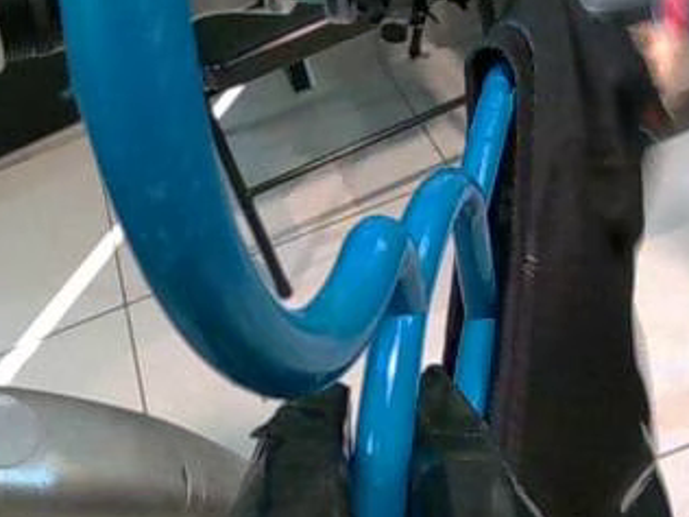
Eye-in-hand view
Camera distance of the spot at pixel (317, 402)? Tell me briefly.
Answer: Approximately 8.7 cm.
am i right that the spot at pixel (465, 437) is further from camera than the spot at pixel (498, 389)
True or false?
Answer: false
What distance separates the spot at pixel (75, 430) from the camera? Tell me briefly.
Answer: I'd estimate 47.0 cm.
Tell me the distance from the camera to the spot at pixel (360, 304). Tell me briefly.
Answer: Maybe 8.6 cm.
The spot at pixel (373, 487) is how far from the camera? Tell me briefly.
Answer: Looks like 8.0 cm.
